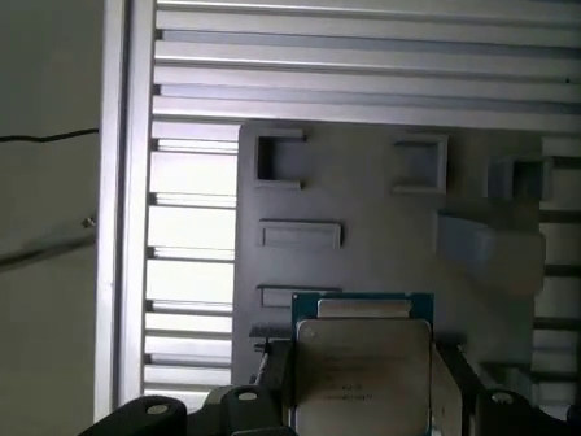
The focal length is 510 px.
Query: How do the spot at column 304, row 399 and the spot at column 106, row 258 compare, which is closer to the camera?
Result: The spot at column 304, row 399
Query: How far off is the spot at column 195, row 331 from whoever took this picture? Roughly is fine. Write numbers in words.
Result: Fifteen inches
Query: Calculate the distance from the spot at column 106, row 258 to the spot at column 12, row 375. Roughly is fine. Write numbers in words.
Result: Forty-four inches
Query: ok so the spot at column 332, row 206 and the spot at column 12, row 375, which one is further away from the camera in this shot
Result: The spot at column 12, row 375
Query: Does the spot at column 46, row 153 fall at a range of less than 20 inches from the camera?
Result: No
